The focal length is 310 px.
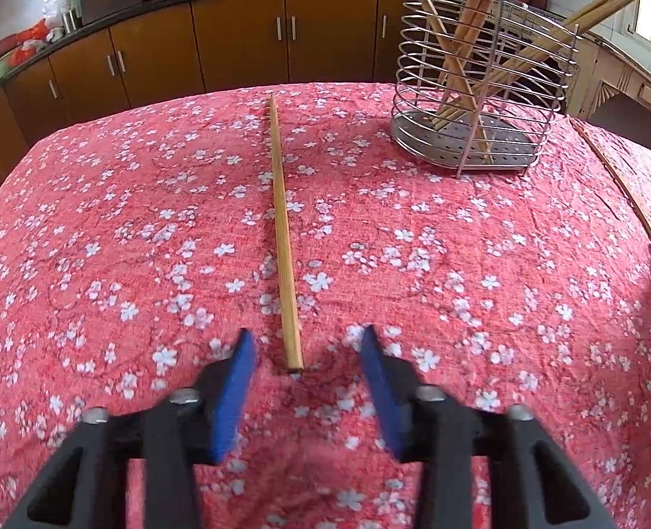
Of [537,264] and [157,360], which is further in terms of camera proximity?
[537,264]

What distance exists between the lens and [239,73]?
110.8 cm

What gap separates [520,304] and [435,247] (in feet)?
0.19

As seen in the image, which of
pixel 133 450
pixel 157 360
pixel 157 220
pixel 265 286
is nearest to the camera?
pixel 133 450

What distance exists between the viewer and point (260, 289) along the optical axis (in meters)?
0.14

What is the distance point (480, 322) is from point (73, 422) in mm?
199

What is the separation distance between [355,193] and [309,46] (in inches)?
48.14

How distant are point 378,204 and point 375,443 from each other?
5.11 inches

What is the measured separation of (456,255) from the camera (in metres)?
0.16

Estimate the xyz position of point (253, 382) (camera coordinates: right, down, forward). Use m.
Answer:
(-0.028, 0.048, 0.116)

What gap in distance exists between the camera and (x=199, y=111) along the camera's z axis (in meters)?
0.26

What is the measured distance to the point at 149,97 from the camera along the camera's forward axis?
1.09 m

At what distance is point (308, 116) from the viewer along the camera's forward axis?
0.825 ft

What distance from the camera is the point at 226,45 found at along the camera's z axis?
0.99 metres

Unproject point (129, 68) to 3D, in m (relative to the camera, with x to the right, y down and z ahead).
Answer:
(-0.837, -0.848, 0.947)

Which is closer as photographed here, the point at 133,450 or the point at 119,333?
the point at 133,450

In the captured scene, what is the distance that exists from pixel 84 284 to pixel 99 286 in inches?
0.48

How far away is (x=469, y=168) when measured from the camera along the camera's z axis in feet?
0.66

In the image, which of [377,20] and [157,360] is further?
[377,20]

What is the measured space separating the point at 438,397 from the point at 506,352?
0.246 ft

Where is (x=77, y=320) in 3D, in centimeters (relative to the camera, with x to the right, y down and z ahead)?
(-13.1, 3.1, 12.5)

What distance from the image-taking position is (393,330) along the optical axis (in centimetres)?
13.3

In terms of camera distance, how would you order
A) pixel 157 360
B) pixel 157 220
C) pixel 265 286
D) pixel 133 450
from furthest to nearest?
pixel 157 220 > pixel 265 286 > pixel 157 360 > pixel 133 450
